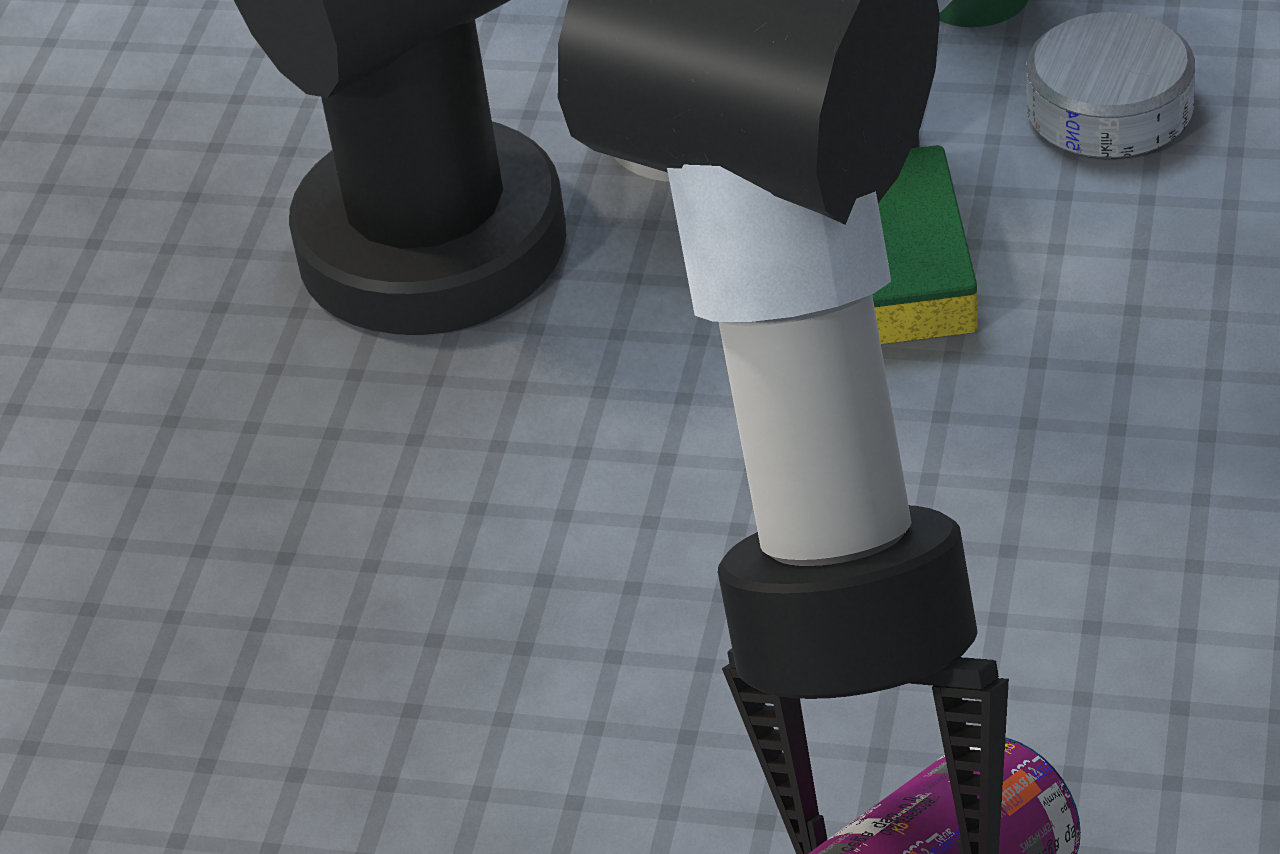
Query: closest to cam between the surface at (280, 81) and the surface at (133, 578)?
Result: The surface at (133, 578)
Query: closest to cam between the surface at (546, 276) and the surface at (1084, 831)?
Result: The surface at (1084, 831)
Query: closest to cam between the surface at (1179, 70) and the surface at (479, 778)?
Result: The surface at (479, 778)
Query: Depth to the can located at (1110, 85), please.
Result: Around 1.54 m
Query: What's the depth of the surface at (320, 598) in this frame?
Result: Around 1.38 m
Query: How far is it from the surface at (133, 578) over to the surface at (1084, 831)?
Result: Around 0.45 m
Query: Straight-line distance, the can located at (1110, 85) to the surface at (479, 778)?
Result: Around 0.50 m
